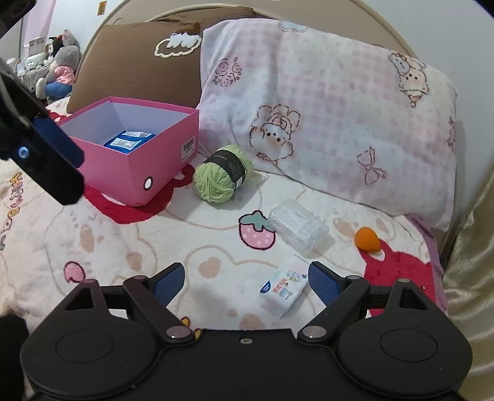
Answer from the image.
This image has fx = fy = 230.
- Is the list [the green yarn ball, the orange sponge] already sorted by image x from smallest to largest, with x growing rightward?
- yes
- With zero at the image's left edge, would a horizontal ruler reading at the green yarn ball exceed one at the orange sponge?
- no
